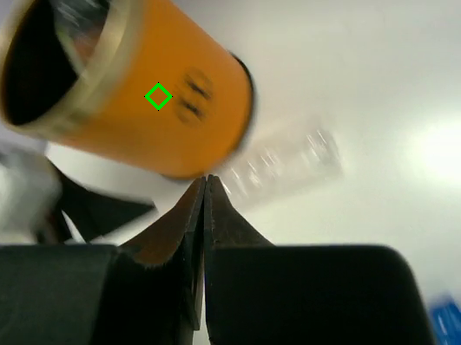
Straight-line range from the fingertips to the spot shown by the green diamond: 23.4 centimetres.
